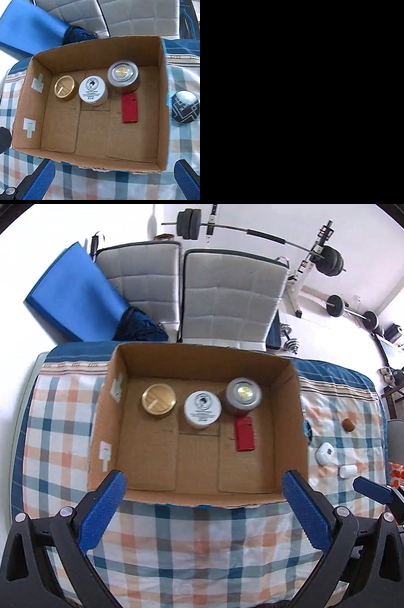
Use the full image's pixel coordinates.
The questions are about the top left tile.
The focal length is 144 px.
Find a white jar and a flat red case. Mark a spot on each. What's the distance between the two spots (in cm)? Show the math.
White jar: pixel (93, 90), depth ≈ 32.7 cm
Flat red case: pixel (130, 111), depth ≈ 32.4 cm
Offset in the image plane ≈ 9.7 cm
Depth offset = 32.7 − 32.4 = 0.3 cm
Distance = √(offset in the image plane² + depth offset²) = √(9.7² + 0.3²) = 9.7 cm
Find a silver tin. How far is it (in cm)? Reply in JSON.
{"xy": [123, 74], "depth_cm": 29.4}
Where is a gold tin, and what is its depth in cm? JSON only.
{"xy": [66, 87], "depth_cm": 35.4}
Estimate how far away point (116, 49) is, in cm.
29.5
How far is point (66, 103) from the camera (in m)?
0.379
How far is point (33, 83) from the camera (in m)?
0.341
